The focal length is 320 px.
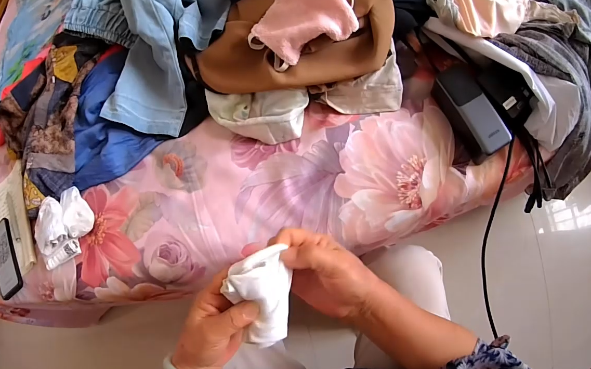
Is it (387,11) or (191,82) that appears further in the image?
(191,82)

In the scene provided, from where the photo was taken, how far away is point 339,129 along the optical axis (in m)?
0.41

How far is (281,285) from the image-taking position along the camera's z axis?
294 mm

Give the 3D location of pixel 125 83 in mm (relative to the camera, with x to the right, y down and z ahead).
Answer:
(-258, -156, 423)

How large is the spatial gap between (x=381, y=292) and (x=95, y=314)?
94.3cm

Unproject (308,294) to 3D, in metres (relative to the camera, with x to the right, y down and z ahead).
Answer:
(0.018, 0.124, 0.345)

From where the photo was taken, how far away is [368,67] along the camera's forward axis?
368mm

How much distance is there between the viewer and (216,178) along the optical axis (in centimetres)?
42.3

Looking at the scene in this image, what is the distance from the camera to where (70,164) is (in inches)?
16.45

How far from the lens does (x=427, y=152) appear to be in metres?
0.40

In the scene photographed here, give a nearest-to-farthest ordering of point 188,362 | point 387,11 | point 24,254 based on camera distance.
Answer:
point 188,362 < point 387,11 < point 24,254

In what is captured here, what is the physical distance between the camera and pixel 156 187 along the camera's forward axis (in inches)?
17.05

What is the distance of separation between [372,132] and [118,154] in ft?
1.25

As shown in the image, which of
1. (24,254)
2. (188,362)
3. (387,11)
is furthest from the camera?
(24,254)

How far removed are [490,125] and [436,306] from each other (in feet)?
0.82

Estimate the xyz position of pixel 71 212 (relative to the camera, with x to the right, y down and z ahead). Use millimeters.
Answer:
(-340, 47, 400)

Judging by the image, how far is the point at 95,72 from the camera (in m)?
0.44

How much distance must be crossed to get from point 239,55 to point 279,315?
32.5cm

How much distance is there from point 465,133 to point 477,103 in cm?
4.4

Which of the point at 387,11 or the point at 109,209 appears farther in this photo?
the point at 109,209

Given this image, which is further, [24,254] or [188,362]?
[24,254]

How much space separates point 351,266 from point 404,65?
0.30 m

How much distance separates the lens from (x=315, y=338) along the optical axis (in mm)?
841
